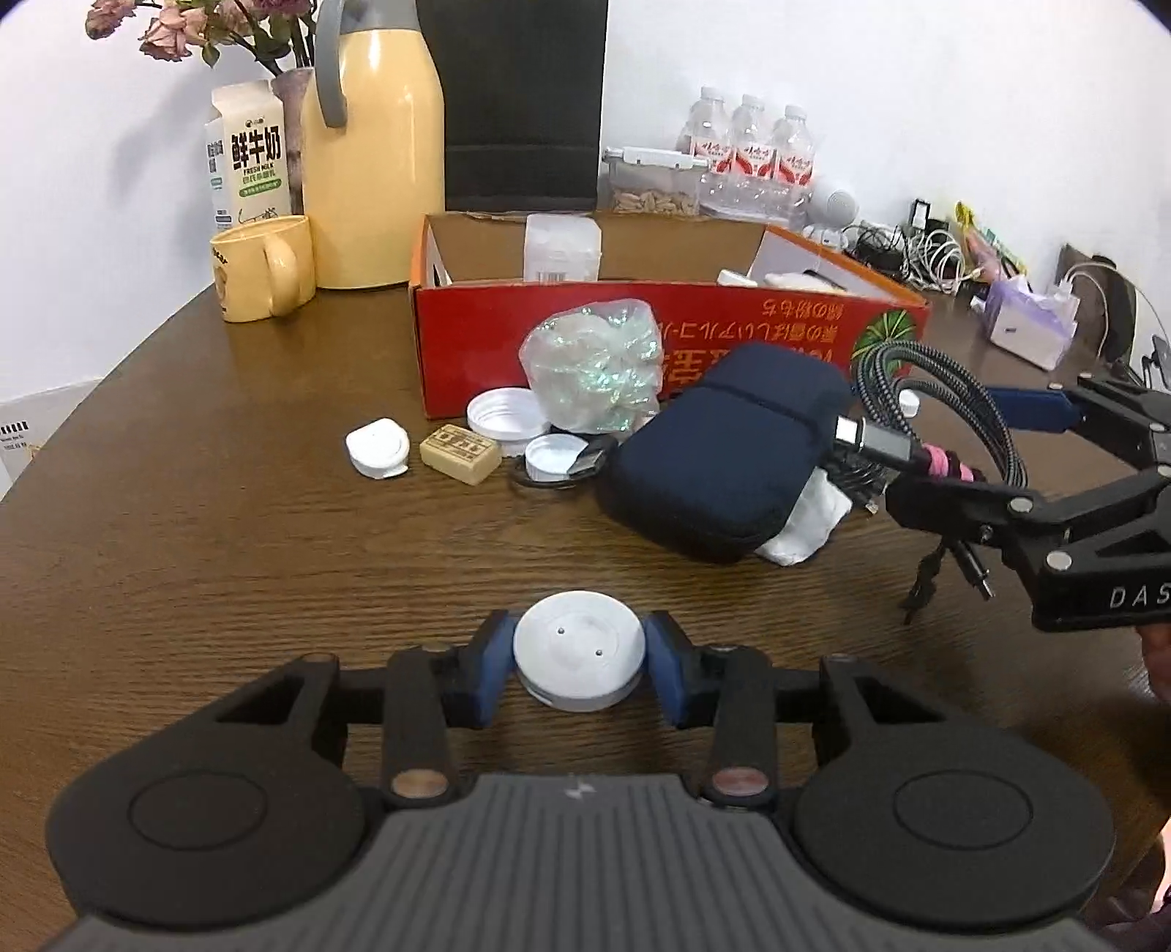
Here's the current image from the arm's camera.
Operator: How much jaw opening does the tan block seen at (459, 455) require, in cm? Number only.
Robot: 2.4
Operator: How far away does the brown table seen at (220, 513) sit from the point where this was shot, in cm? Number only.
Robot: 20.8
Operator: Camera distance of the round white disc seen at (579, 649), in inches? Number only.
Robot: 5.8
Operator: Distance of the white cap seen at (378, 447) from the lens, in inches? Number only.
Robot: 9.1
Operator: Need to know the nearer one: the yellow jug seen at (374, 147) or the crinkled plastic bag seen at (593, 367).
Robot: crinkled plastic bag
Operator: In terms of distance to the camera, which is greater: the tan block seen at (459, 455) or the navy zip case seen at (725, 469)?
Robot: tan block
